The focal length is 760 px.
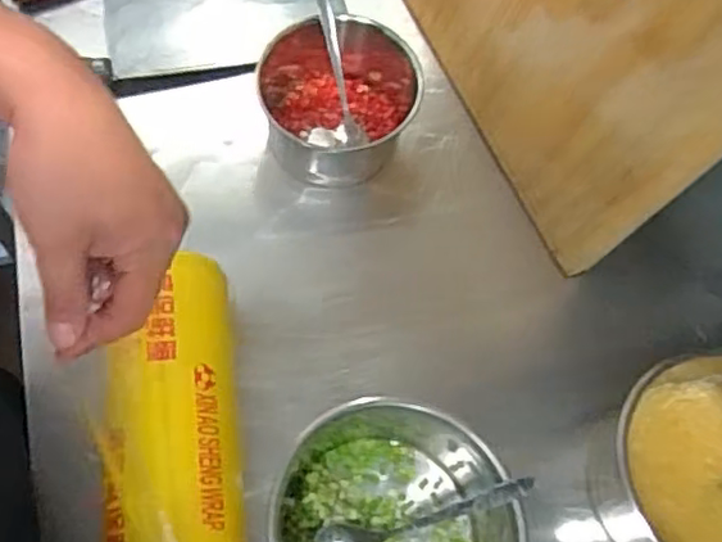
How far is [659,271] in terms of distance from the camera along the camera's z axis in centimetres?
73.5

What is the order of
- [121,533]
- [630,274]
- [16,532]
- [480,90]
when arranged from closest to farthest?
[121,533]
[16,532]
[480,90]
[630,274]

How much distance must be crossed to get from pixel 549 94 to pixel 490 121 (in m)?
0.07

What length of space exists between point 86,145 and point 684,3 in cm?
36.2

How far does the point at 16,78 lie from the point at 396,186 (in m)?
0.44

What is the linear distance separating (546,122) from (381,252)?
0.660ft

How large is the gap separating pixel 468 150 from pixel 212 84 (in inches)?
9.71

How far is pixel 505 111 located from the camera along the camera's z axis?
65.2 cm

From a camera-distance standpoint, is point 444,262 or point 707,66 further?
point 444,262

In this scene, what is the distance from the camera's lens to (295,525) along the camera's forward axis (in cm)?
54.3

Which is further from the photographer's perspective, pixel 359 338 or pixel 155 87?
pixel 155 87

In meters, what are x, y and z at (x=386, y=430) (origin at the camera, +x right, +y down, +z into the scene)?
(0.017, 0.119, 0.588)

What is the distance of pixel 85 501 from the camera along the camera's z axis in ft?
1.93

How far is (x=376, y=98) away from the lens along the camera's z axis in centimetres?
68.5

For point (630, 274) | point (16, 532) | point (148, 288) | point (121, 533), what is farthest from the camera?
point (630, 274)

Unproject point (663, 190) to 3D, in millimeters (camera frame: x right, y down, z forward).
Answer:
(198, -54, 539)

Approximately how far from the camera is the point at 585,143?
58.6 cm

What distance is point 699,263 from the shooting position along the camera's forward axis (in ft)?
2.36

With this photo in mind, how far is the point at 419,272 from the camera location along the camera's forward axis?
0.74m

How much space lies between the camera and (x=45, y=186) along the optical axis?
1.044 ft

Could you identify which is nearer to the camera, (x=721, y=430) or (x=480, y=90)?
(x=721, y=430)

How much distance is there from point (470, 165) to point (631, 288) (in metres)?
0.20

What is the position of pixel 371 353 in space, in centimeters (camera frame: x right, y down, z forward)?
(0.6, 6.4, 60.9)
